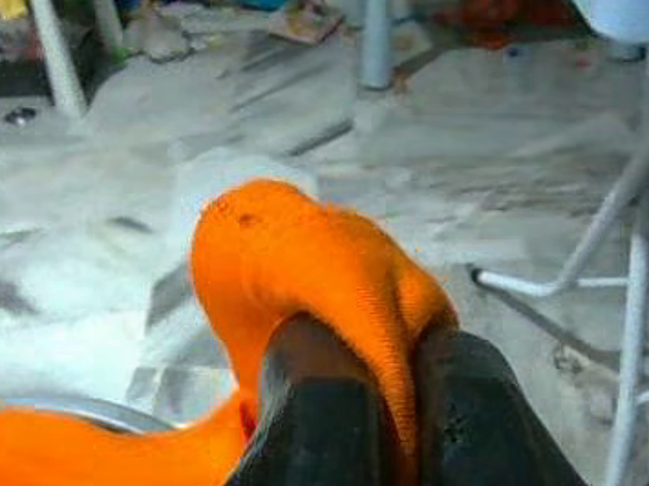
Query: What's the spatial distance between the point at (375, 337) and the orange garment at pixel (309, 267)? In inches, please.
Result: The distance is about 0.6 inches.
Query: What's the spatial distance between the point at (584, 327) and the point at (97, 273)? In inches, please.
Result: The distance is about 33.7 inches.
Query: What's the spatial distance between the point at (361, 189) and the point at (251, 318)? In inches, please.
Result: The distance is about 56.2 inches.
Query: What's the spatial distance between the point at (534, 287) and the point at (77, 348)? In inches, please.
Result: The distance is about 29.0 inches.
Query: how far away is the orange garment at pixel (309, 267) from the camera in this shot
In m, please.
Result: Approximately 0.088 meters.
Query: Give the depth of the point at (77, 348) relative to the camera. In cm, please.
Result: Looks like 120.3 centimeters.
